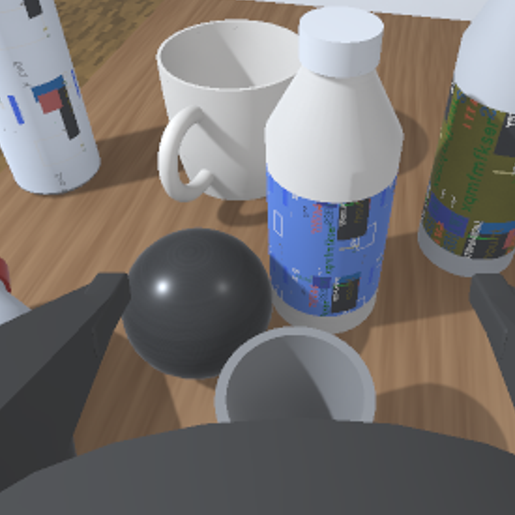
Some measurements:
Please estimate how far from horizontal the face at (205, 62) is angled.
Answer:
around 88 degrees
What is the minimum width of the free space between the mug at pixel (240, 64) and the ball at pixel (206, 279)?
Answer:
around 4.1 centimeters
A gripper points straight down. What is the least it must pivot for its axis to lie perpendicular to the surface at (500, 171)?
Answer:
around 90 degrees
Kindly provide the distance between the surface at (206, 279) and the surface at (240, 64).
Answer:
around 19.7 centimeters
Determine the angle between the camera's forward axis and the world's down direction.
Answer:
around 42 degrees
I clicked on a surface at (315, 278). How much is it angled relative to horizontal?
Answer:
around 90 degrees
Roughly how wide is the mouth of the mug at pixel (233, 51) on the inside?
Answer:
around 8.4 centimeters
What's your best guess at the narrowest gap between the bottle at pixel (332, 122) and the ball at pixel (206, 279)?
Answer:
around 0.6 centimeters
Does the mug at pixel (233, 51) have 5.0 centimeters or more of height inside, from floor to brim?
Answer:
yes
